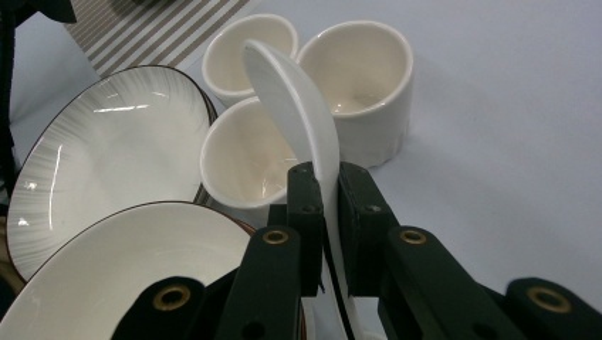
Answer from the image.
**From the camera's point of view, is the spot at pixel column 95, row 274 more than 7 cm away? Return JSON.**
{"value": true}

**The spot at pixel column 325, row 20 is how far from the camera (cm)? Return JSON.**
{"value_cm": 27.2}

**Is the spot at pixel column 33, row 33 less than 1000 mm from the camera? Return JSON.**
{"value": true}

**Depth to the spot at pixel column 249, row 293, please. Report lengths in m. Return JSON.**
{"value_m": 0.053}

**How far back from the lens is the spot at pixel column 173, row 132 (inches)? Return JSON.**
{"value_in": 9.9}

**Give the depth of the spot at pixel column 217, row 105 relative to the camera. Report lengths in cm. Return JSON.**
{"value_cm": 27.1}

